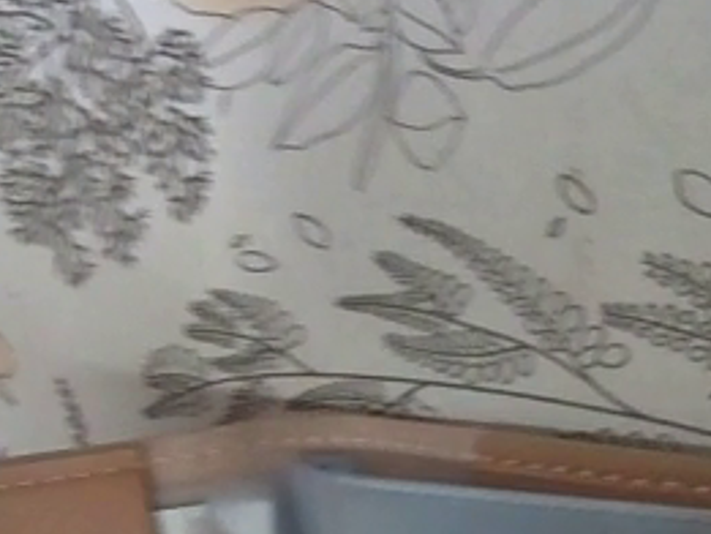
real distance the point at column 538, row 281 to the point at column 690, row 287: 16 mm
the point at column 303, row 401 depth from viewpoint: 131 mm
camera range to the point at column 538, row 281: 107 mm
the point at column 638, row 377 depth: 101 mm
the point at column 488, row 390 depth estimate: 113 mm
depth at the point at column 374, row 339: 122 mm
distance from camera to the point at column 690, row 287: 96 mm
